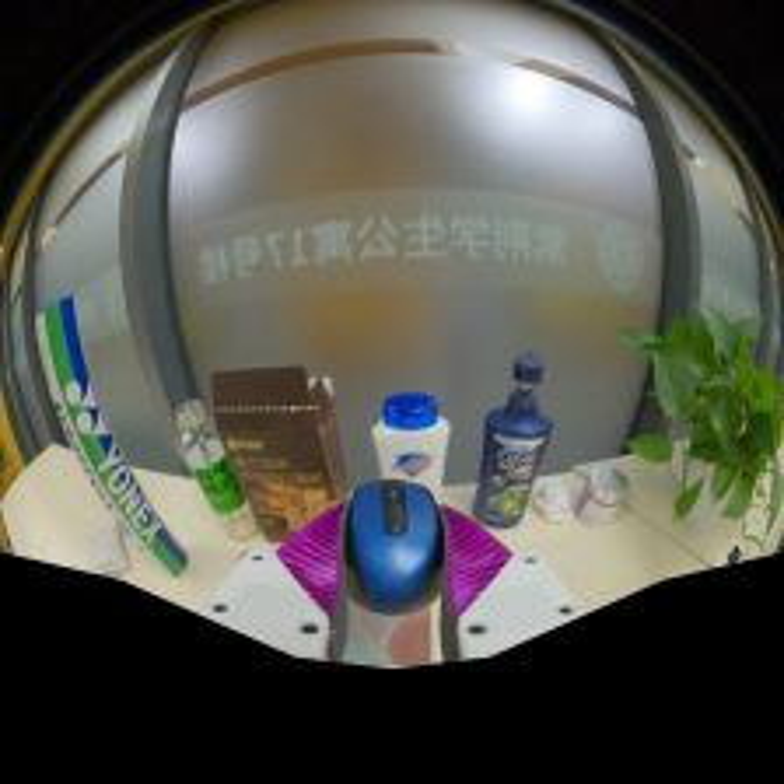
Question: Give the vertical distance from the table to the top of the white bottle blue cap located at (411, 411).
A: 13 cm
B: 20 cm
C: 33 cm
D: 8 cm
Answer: B: 20 cm

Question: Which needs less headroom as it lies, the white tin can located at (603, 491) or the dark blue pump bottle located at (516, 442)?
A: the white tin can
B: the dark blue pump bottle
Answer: A: the white tin can

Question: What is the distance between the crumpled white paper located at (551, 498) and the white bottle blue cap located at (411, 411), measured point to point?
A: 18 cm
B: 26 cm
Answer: B: 26 cm

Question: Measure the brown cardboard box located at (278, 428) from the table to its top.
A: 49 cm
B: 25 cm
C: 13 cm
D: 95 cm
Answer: B: 25 cm

